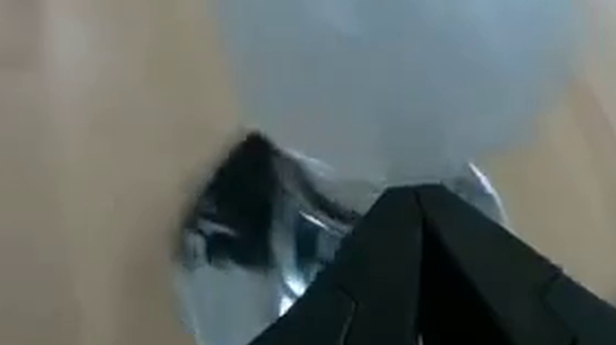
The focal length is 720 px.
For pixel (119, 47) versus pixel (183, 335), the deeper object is pixel (119, 47).
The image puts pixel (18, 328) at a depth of 0.212 meters.
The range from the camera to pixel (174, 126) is 0.241 meters.
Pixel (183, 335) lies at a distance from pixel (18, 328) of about 0.046 meters.
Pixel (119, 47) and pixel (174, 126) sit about 0.038 meters from each other.
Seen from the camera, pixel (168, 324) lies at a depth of 0.215 meters.
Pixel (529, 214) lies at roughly 0.234 meters from the camera.
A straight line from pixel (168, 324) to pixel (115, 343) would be 0.015 meters long.
